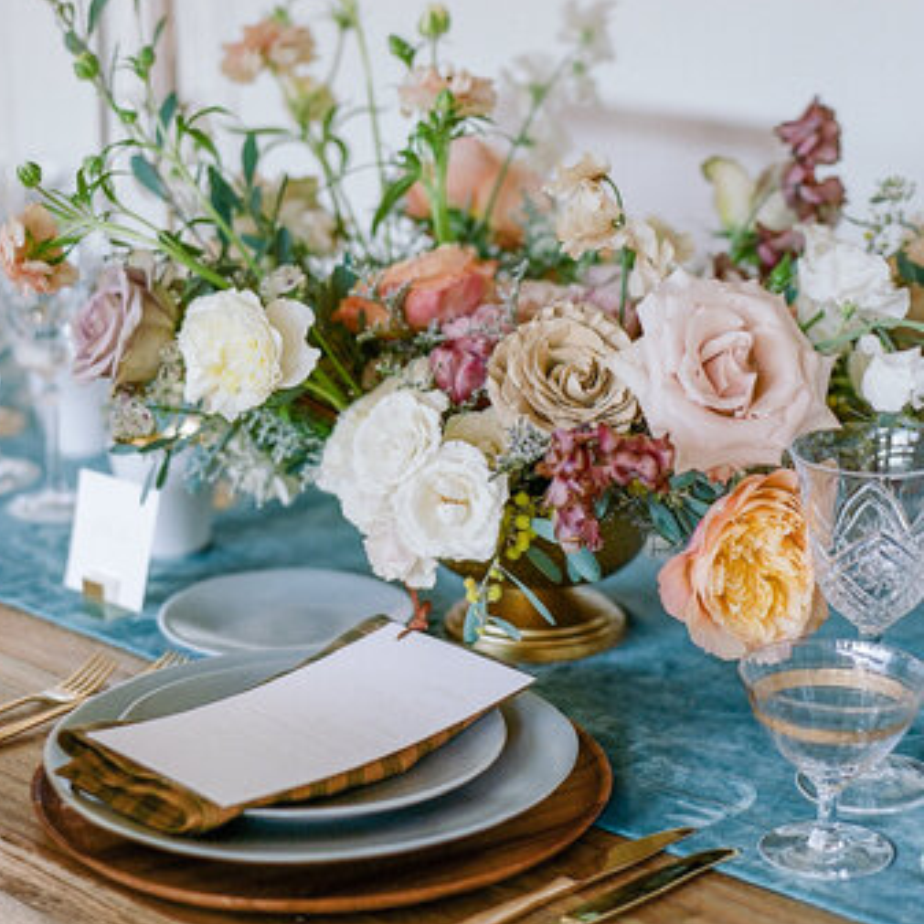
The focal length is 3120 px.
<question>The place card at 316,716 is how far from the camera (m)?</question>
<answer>Roughly 1.718 m.</answer>
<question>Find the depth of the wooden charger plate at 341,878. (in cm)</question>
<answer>Its depth is about 158.8 cm.</answer>
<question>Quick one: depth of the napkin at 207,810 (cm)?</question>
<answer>Estimated at 159.4 cm.</answer>
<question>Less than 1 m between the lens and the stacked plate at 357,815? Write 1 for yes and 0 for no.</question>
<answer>0</answer>
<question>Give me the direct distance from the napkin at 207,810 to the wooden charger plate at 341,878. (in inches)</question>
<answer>Roughly 3.0 in in a straight line.</answer>
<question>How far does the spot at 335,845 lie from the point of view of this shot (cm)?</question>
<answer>Somewhere near 159.5 cm.</answer>
